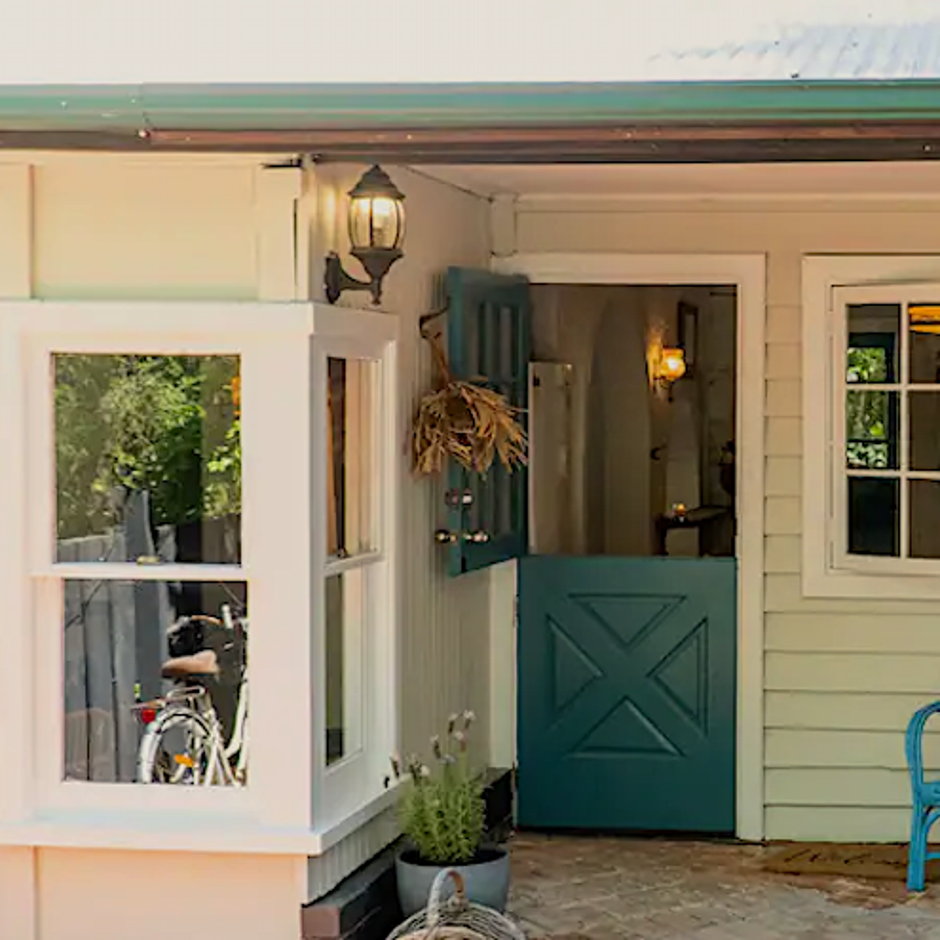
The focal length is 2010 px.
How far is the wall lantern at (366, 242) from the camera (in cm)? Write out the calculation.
Endpoints: (381, 166), (334, 303)
Real size ≈ 37.4 cm
Size in pixels = √((381 - 334)² + (303 - 166)²) = 145 px
Distance from the camera = focal length · real size / size in pixels = 2010 · 37.4 / 145 = 518.4 cm
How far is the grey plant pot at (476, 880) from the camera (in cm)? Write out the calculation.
Endpoints: (395, 883), (510, 879)
Real size ≈ 30.7 cm
Size in pixels = √((510 - 395)² + (883 - 879)²) = 115 px
Distance from the camera = focal length · real size / size in pixels = 2010 · 30.7 / 115 = 536.6 cm
